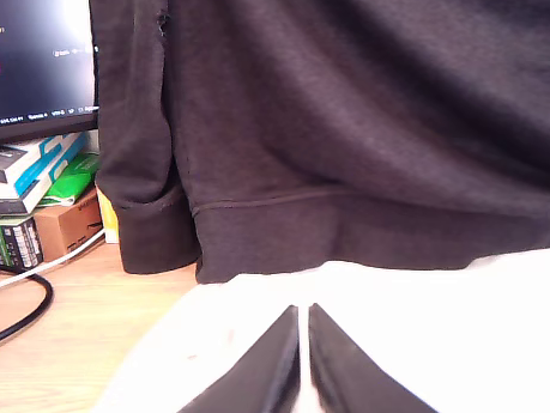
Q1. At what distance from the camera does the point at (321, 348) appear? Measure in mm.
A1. 105 millimetres

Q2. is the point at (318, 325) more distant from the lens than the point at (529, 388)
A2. no

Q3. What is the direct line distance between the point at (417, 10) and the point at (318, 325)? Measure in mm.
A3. 314 millimetres

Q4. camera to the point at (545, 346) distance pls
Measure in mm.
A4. 388 millimetres

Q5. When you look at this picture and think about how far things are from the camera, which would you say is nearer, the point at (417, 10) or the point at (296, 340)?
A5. the point at (296, 340)

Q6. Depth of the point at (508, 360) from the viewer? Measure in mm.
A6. 377 millimetres

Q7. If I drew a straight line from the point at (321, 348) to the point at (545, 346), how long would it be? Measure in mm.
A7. 345 millimetres

